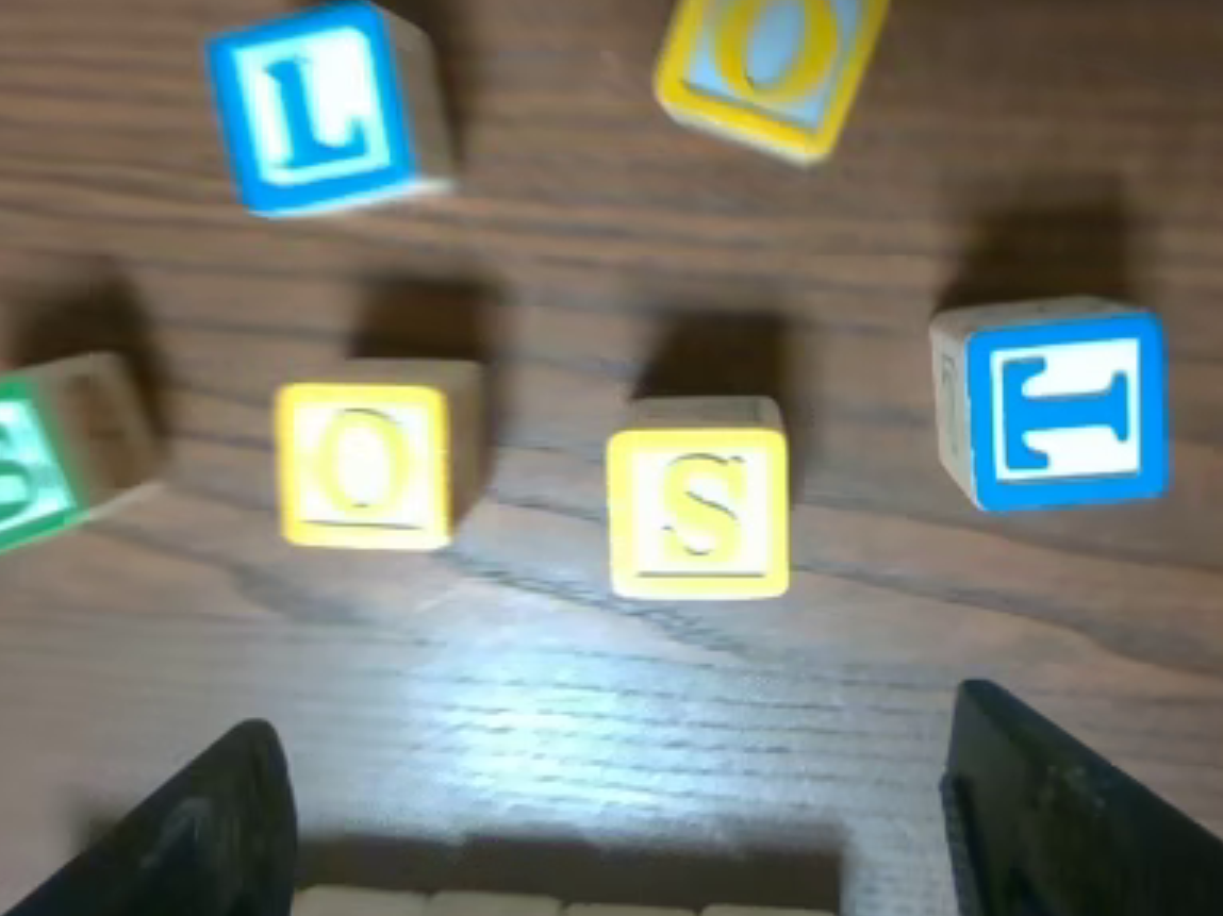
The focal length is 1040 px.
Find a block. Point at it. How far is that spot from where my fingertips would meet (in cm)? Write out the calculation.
Where the fingertips would meet: pixel (587, 796), depth ≈ 9.5 cm
Block: pixel (780, 1), depth ≈ 16.0 cm
Ahead = object depth - fingertip depth = 16.0 - 9.5 = 6.5 cm
Right of the fingertips ≈ 3.0 cm
Down from the fingertips ≈ -9.9 cm
Distance = √(ahead² + right² + down²) = √(6.5² + 3.0² + (-9.9)²) = 12.2 cm
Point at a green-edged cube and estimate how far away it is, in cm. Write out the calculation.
Pixel: (30, 451)
Edge pixels: (3, 381), (63, 529)
Size in pixels = √((63 - 3)² + (529 - 381)²) = 160 px
Real size ≈ 2.9 cm
Depth = focal length × real size / size in pixels = 1040 × 2.9 / 160 = 18.9 cm
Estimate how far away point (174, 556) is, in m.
0.226
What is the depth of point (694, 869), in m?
0.224
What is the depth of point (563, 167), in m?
0.199
